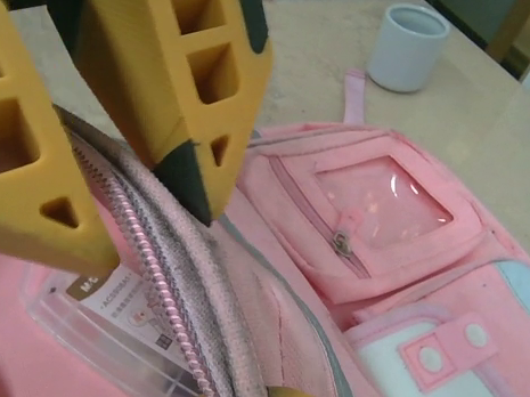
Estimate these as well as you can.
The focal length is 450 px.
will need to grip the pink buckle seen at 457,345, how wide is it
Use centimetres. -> Approximately 2.4 centimetres.
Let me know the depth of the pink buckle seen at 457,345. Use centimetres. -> Approximately 23.3 centimetres.
